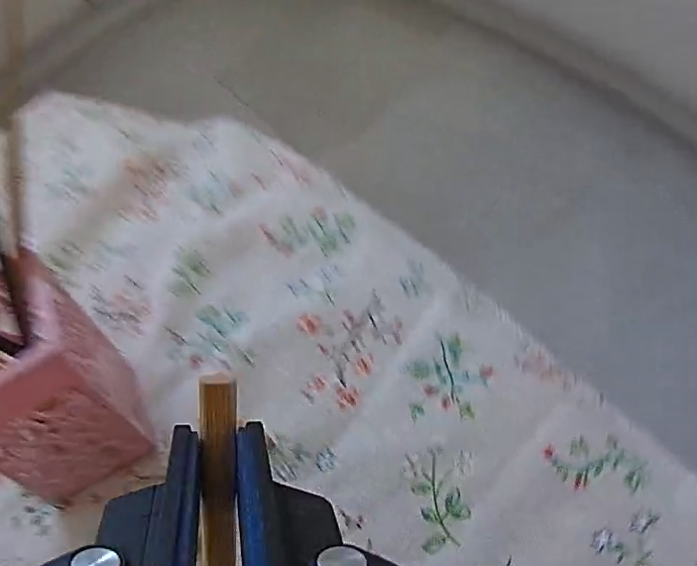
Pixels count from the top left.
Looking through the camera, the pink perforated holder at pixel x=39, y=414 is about 0.232 metres away.
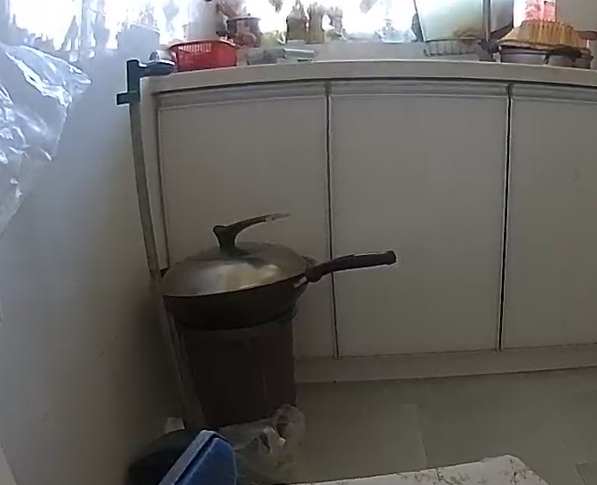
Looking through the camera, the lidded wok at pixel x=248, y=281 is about 0.995 metres away.
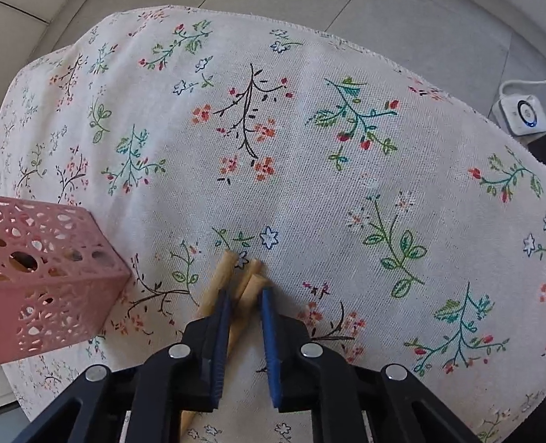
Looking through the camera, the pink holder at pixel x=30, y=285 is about 0.079 metres away.
